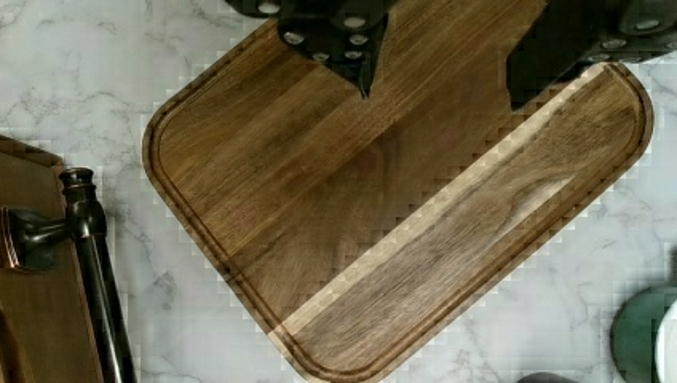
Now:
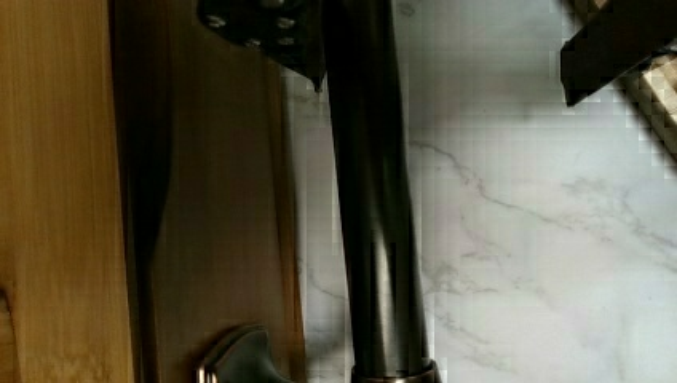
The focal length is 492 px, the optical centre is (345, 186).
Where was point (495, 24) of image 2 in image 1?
[209, 309]
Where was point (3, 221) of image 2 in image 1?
out of view
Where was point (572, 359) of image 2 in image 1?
out of view
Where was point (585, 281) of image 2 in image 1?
out of view
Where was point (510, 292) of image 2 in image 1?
out of view
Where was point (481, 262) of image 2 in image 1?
out of view
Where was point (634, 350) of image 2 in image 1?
out of view
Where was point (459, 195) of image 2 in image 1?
out of view
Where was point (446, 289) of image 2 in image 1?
out of view
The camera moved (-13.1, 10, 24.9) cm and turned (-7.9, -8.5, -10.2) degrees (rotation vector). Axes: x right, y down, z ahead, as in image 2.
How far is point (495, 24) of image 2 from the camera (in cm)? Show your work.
Match in image 1: (209, 309)
Lens distortion: small
Corrected for the turn = (209, 309) rotated by (7.9, 8.5, 10.2) degrees = (274, 218)
Parallax in x = 274 − 495 = -221 px
Pixels from centre = 274 − 345 = -71 px
Depth = (focal length × move right − pixels from centre × move ahead) / parallax = (492 × (-13.1) − (-71) × 24.9) / (-221) = (-6445.2 − (-1767.9)) / (-221) = -4677.3 / (-221) = 21.2 cm
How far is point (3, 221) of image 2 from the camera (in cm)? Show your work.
Match in image 1: out of view, so can't triangulate
Depth ≈ 10.8 cm
